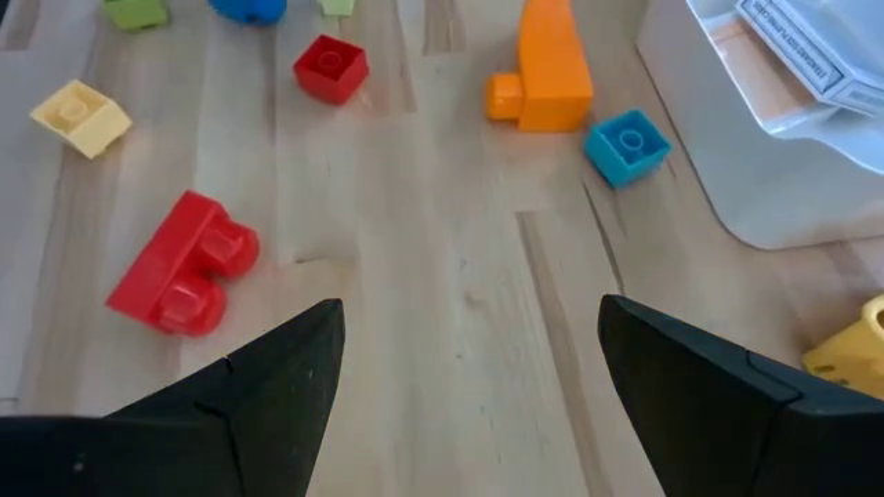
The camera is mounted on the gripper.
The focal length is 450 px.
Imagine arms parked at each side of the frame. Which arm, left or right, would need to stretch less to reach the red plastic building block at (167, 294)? left
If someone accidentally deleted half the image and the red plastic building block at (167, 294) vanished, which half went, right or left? left
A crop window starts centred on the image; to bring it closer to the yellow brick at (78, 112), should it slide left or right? left
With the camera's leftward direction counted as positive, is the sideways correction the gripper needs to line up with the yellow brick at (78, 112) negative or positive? positive
